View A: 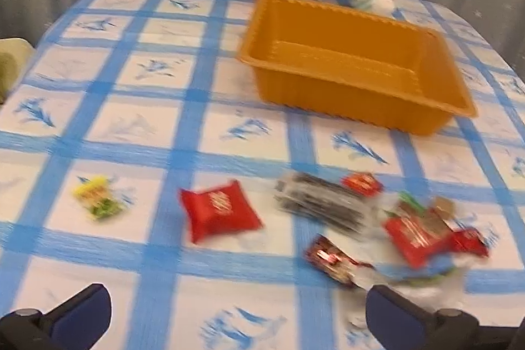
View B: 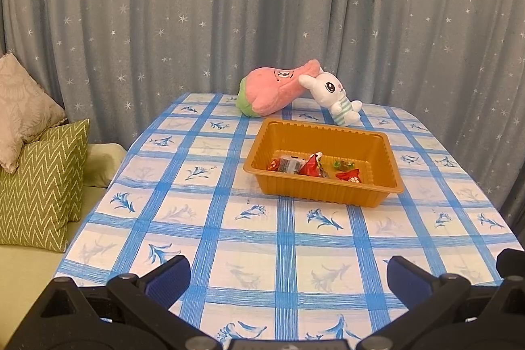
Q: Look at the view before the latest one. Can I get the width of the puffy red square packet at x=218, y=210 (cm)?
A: 3.9cm or so.
